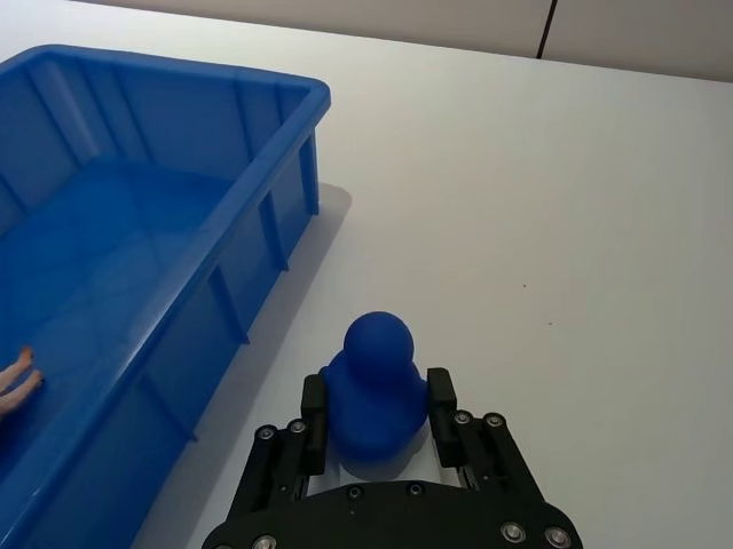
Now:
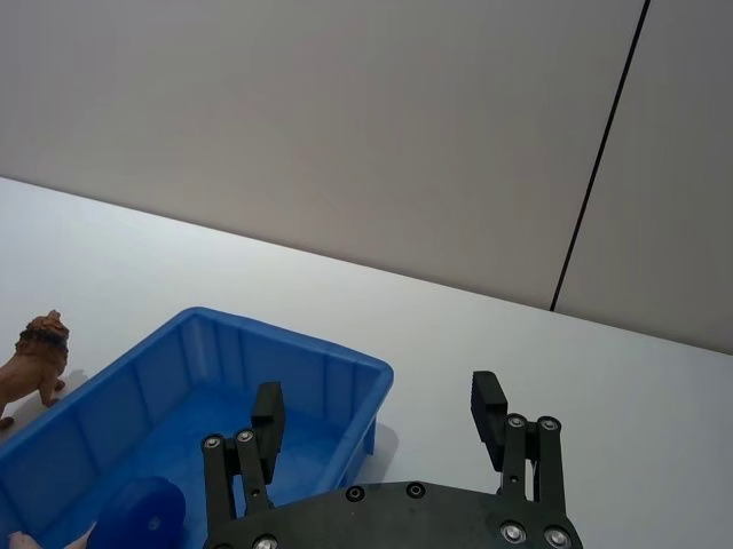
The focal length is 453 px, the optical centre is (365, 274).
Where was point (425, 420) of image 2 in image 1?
[384, 176]
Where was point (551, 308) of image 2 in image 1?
[537, 55]
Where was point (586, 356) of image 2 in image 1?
[581, 100]
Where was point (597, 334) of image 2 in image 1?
[593, 78]
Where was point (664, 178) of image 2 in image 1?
out of view
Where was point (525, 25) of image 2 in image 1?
out of view
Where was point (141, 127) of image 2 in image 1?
out of view
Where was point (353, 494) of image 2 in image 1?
on the gripper
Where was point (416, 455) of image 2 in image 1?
[373, 212]
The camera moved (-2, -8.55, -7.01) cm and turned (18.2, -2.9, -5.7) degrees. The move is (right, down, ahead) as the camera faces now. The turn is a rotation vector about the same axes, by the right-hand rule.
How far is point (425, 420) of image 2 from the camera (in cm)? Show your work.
In image 1: (384, 176)
Lens distortion: small
With the camera's turn undone = (384, 176) rotated by (-18.2, 2.9, 5.7) degrees = (409, 325)
Shift in y = 325 - 420 = -95 px
Pixels from centre = 325 - 274 = 51 px
Depth = (focal length * move down - pixels from centre * move ahead) / shift = (453 * (-8.55) - 51 * (-7.01)) / (-95) = (-3873.15 - (-357.51)) / (-95) = -3515.64 / (-95) = 37.0 cm
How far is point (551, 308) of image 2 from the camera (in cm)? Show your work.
In image 1: (537, 55)
Lens distortion: small
With the camera's turn undone = (537, 55) rotated by (-18.2, 2.9, 5.7) degrees = (560, 228)
Shift in y = 228 - 308 = -80 px
Pixels from centre = 228 - 274 = -46 px
Depth = (focal length * move down - pixels from centre * move ahead) / shift = (453 * (-8.55) - (-46) * (-7.01)) / (-80) = (-3873.15 - 322.46) / (-80) = -4195.61 / (-80) = 52.4 cm
